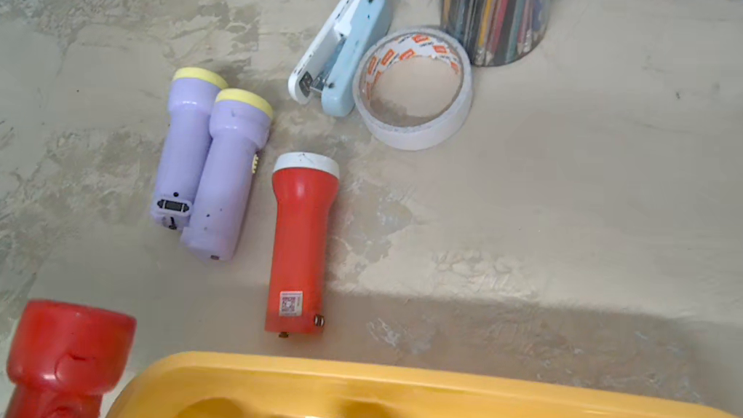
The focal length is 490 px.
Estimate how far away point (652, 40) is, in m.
0.37
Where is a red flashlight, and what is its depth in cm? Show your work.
Location: (301, 246)
Edges: (273, 243), (327, 246)
Size in pixels = √((327 − 273)² + (246 − 243)²) = 54 px
True size ≈ 3.7 cm
Distance from the camera = focal length × true size / size in pixels = 490 × 3.7 / 54 = 33.6 cm
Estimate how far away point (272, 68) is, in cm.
44.2
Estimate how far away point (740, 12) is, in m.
0.36
